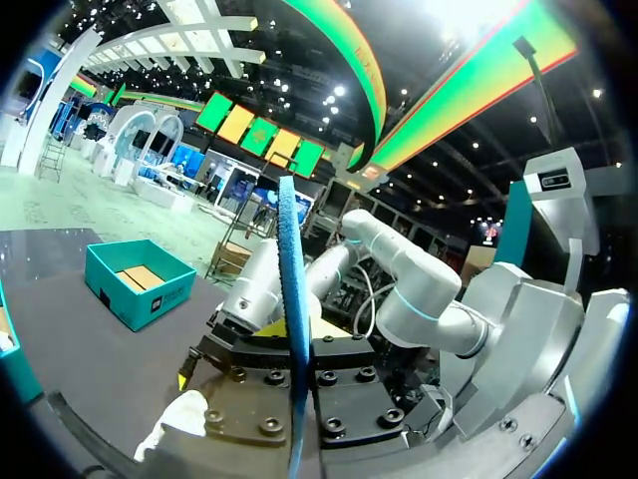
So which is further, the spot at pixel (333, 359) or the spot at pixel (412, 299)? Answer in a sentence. Of the spot at pixel (333, 359) and the spot at pixel (412, 299), the one with the larger depth is the spot at pixel (412, 299).
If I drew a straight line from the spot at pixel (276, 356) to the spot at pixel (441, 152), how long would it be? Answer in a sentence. From the spot at pixel (276, 356) to the spot at pixel (441, 152) it is 670 cm.
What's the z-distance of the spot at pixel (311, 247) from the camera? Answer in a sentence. The distance between the camera and the spot at pixel (311, 247) comes out to 240 cm.
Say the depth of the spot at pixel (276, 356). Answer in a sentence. The spot at pixel (276, 356) sits 8 cm from the camera.
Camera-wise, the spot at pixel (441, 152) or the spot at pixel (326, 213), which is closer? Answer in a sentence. Of the spot at pixel (441, 152) and the spot at pixel (326, 213), nearest the camera position is the spot at pixel (326, 213).
